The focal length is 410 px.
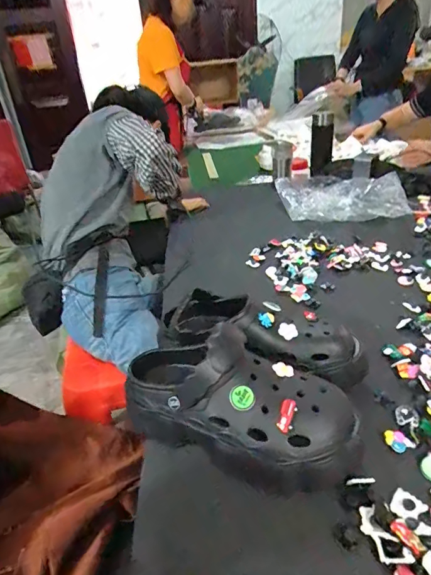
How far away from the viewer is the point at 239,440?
417 mm

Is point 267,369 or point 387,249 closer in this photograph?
point 267,369

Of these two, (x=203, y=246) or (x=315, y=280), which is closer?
(x=315, y=280)

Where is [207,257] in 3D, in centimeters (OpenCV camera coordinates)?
(-2.4, -9.1, 124.2)

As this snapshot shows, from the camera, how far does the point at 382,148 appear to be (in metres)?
1.598

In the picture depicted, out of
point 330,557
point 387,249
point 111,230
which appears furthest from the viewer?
point 111,230

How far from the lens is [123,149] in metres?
0.906

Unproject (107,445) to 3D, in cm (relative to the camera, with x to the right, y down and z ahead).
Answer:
(-23.3, 33.8, 87.6)

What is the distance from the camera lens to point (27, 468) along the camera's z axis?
837 mm

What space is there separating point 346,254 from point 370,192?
20.8cm

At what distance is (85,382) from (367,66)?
2.444 meters

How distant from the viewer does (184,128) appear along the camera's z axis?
2.165m

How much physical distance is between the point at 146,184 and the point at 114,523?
2.214ft

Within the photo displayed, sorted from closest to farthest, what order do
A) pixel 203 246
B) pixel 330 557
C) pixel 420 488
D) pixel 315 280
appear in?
pixel 330 557, pixel 420 488, pixel 315 280, pixel 203 246

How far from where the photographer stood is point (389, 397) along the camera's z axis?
518 mm

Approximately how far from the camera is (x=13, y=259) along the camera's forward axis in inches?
84.00

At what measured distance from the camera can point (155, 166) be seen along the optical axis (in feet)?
2.875

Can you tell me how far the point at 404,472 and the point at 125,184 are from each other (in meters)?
0.852

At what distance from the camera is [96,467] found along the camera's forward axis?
83.9 centimetres

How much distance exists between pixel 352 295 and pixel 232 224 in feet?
1.851

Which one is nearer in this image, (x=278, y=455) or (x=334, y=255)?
(x=278, y=455)

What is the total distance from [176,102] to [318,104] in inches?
32.42

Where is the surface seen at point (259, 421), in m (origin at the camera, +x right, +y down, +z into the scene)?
(0.045, 0.137, 0.417)
